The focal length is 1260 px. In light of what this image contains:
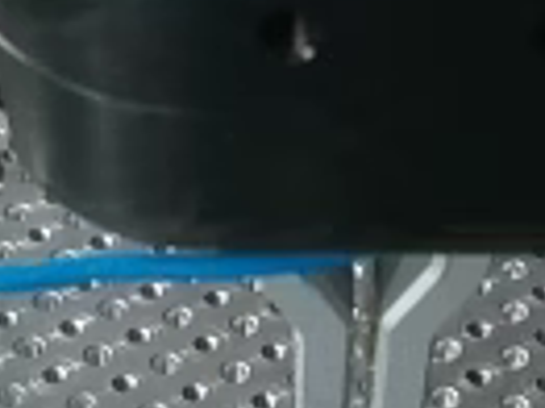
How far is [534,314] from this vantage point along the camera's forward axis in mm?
386

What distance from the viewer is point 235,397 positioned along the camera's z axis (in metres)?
0.352

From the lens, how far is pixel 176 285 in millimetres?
388

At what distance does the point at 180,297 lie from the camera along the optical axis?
1.259 feet

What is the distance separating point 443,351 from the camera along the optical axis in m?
0.372
